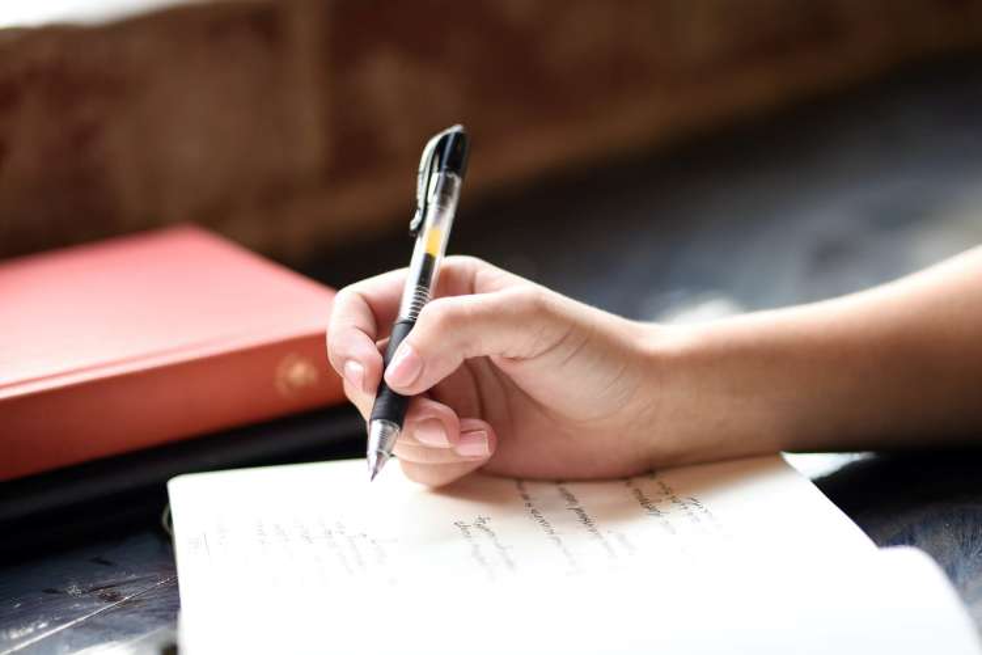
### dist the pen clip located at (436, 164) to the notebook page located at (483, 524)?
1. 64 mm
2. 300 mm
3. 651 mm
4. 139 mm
4.

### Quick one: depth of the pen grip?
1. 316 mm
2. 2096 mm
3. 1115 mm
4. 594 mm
4.

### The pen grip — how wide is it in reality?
10 mm

